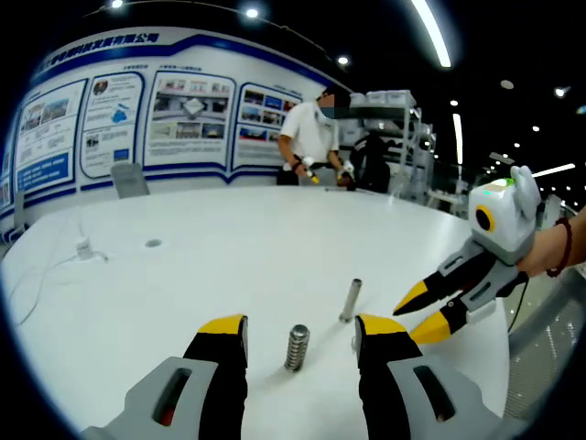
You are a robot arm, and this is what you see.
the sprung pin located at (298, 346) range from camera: 13 centimeters
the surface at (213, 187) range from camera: 202 centimeters
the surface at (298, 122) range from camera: 131 centimeters
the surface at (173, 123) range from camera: 145 centimeters
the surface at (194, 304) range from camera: 20 centimeters
